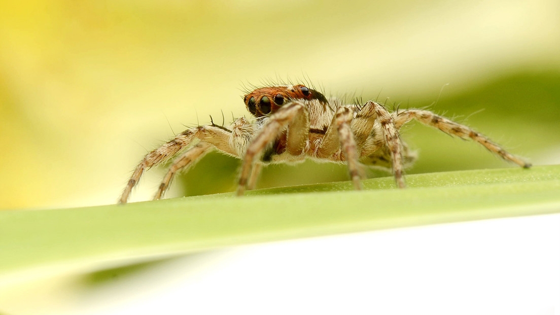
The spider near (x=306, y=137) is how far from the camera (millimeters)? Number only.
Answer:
29
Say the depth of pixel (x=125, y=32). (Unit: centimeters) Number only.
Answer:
3.3
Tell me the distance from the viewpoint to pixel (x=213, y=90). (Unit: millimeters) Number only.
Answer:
36
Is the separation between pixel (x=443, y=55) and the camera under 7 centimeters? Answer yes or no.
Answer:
Yes
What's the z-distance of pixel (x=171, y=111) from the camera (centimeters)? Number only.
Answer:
3.6
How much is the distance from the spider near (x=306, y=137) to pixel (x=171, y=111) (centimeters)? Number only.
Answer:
0.9
